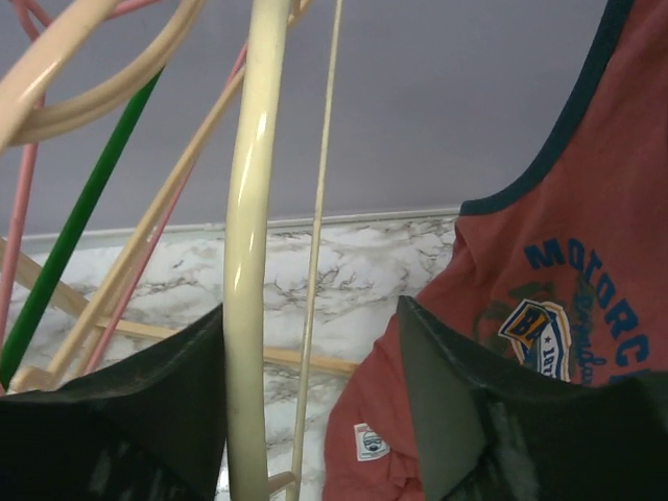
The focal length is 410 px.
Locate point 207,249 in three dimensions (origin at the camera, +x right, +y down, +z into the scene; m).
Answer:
(-0.201, -0.004, 0.635)

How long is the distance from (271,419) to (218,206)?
0.323 m

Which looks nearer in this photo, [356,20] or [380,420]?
[356,20]

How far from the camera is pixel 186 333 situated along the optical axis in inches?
4.23

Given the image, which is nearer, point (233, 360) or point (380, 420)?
point (233, 360)

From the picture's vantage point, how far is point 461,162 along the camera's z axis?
0.594 m

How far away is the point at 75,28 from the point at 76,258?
612mm

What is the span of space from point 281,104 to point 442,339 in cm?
45.1

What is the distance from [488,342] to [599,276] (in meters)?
0.164

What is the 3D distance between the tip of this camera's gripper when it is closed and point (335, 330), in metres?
0.430

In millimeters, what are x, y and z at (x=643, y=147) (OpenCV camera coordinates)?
(186, -64, 245)

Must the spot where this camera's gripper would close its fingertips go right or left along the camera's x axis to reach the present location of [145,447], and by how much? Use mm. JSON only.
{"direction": "left", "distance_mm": 27}

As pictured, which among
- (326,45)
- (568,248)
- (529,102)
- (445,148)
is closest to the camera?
(568,248)

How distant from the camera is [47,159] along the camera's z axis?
518 mm

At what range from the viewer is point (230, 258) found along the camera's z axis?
10.6 cm

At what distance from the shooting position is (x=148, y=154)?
53.4cm

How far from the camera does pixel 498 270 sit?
0.398 metres

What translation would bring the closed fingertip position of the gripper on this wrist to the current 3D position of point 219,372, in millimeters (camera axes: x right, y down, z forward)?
(-26, 13, -37)

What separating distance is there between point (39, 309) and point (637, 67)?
36.2 cm

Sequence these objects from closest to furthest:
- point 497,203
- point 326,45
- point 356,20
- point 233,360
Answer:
point 233,360 < point 497,203 < point 356,20 < point 326,45

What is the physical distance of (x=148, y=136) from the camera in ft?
1.662

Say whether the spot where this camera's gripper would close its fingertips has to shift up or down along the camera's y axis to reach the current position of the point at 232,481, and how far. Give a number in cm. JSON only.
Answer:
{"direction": "down", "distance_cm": 4.0}

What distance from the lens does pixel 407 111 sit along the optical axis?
1.666 ft

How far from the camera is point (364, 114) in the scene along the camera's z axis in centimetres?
50.9

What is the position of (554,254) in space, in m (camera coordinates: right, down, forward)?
(0.190, 0.001, 0.355)

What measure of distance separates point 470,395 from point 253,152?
7.5 centimetres

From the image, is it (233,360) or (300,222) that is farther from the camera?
(300,222)
